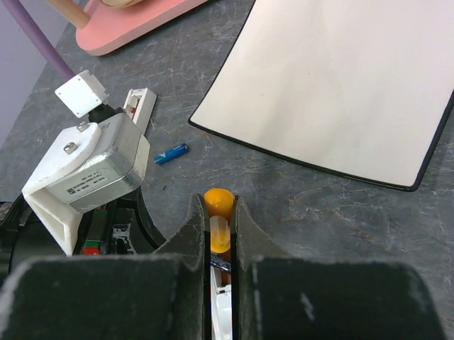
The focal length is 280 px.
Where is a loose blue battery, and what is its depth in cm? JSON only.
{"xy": [172, 153], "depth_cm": 31.2}
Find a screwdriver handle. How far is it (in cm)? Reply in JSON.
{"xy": [218, 200], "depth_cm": 13.3}
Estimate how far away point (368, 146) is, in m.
0.21
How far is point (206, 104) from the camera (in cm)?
29.8
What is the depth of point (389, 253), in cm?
19.5
